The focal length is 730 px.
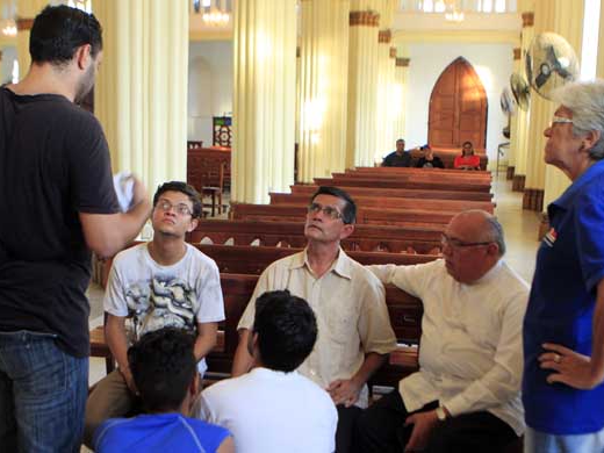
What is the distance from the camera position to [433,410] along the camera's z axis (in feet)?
9.93

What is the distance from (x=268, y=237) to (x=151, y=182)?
134 centimetres

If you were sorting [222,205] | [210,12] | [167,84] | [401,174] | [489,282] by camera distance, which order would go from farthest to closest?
[210,12] > [222,205] > [401,174] > [167,84] > [489,282]

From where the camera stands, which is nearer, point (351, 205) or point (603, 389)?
point (603, 389)

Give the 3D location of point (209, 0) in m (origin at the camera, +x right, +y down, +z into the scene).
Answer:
(-3.37, -8.25, 26.71)

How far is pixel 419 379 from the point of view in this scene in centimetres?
318

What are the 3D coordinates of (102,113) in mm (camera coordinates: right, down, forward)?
(-1844, -1049, 6747)

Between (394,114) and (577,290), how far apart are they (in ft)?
96.7

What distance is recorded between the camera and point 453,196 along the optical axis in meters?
9.00

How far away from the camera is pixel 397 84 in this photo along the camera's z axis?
31.4m

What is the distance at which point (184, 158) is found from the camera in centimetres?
713

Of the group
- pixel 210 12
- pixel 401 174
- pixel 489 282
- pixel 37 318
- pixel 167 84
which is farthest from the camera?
pixel 210 12

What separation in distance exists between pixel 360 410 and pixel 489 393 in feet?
1.93

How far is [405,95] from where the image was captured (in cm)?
3202

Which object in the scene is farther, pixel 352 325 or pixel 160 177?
pixel 160 177

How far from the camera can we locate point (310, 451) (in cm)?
217

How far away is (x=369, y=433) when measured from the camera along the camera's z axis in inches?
122

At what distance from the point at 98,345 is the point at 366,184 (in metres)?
7.20

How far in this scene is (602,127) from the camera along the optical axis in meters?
2.11

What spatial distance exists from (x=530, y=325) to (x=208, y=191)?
1315 cm

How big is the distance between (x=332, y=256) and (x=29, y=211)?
1629 mm

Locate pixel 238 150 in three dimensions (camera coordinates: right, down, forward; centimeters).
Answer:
(-101, -122, 1169)

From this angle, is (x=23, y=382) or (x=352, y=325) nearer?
(x=23, y=382)
